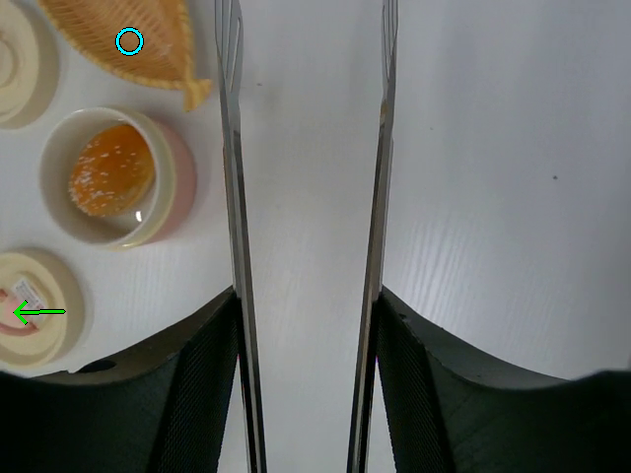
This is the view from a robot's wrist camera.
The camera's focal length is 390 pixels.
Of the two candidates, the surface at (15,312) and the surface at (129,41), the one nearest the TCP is the surface at (129,41).
